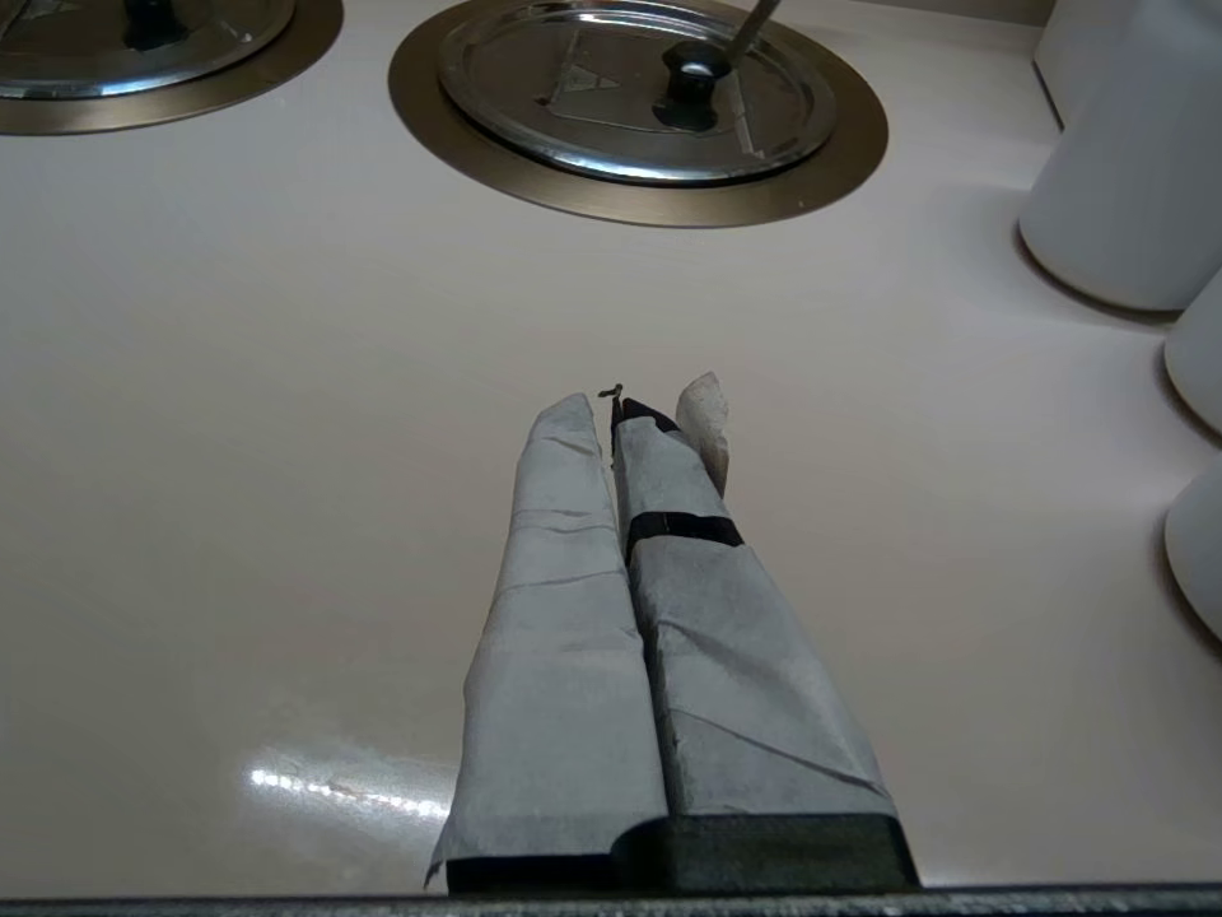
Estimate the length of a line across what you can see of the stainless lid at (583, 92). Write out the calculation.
Actual size ≈ 21.6 cm
Edge pixels: (446, 92), (830, 92)
Size in pixels = 830 - 446 = 384 px
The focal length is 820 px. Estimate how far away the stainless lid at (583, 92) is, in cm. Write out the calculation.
Depth = focal length * actual size / size in pixels = 820 * 21.6 / 384 = 46.1 cm
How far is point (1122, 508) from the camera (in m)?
0.300
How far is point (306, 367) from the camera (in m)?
0.313
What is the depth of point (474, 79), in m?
0.450
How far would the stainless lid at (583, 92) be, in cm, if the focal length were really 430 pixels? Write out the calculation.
Depth = focal length * actual size / size in pixels = 430 * 21.6 / 384 = 24.2 cm
